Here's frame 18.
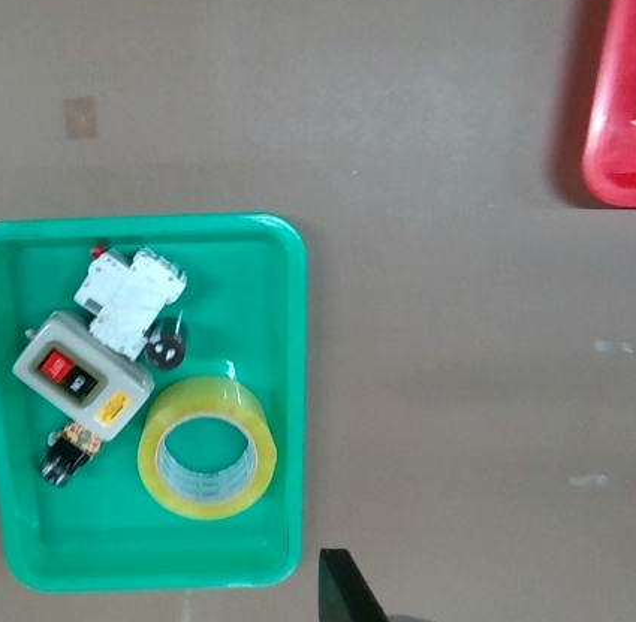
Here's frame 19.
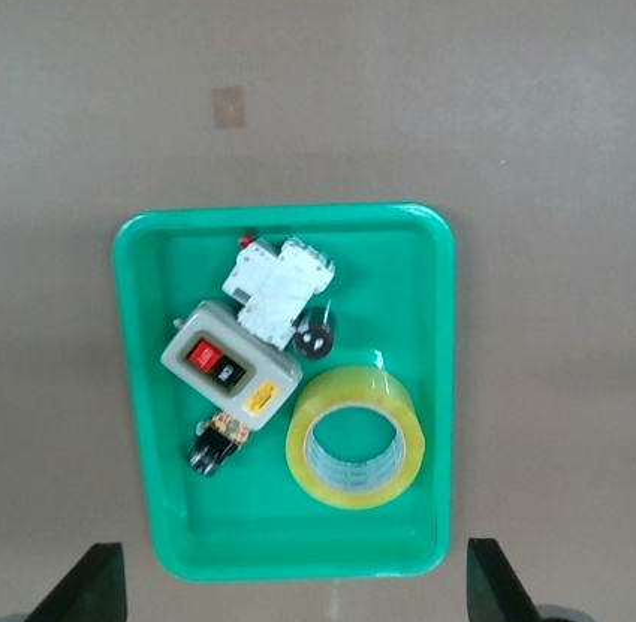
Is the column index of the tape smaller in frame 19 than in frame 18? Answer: no
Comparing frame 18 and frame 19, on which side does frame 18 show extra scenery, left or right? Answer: right
